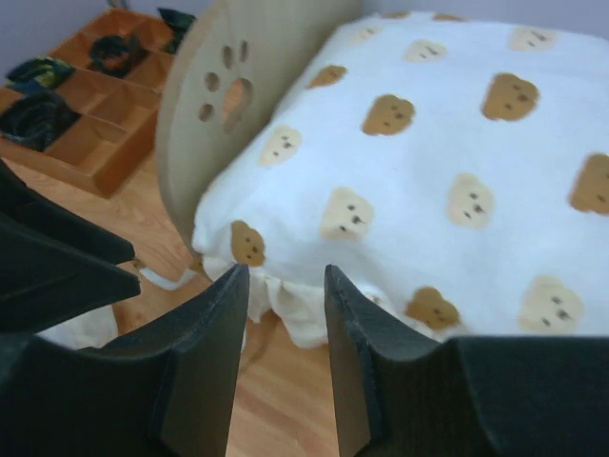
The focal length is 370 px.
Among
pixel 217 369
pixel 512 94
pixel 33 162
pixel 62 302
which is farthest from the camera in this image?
pixel 33 162

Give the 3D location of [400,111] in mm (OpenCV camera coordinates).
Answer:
(69, -80, 258)

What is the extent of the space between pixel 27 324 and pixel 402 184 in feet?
0.741

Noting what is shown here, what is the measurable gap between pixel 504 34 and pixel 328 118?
0.525ft

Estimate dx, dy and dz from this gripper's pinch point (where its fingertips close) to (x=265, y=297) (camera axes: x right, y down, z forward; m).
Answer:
(-0.022, 0.037, 0.144)

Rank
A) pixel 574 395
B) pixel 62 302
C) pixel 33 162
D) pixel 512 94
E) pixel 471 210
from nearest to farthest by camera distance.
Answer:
pixel 574 395
pixel 62 302
pixel 471 210
pixel 512 94
pixel 33 162

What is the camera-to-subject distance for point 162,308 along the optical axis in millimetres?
405

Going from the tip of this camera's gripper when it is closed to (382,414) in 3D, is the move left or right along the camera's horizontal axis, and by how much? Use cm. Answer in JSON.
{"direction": "right", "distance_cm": 1.9}

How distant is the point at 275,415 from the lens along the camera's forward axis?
1.133 ft

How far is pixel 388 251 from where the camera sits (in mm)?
228

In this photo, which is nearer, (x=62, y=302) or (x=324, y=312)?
(x=62, y=302)

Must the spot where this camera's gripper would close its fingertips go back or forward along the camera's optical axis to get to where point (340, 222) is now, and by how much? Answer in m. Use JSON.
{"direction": "forward", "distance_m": 0.085}

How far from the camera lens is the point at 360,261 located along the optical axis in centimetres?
23.8

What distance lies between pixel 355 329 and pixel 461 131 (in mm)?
208

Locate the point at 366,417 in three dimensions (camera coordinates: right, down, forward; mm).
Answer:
(10, 31, 59)

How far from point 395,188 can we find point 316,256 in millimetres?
69

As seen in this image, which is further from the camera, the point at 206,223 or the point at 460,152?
the point at 206,223

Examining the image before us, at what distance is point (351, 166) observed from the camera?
0.806 ft

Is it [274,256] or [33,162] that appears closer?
[274,256]

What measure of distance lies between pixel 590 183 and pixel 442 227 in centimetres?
10.4

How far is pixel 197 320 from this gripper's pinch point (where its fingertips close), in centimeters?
6.3

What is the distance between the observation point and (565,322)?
0.223 m

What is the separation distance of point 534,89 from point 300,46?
22.9cm

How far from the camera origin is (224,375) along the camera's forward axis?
0.103 metres

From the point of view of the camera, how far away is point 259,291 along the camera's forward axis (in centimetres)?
29.1

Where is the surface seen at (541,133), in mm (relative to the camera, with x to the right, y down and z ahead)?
(160, -61, 244)

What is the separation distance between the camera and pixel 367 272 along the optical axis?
24.0 cm
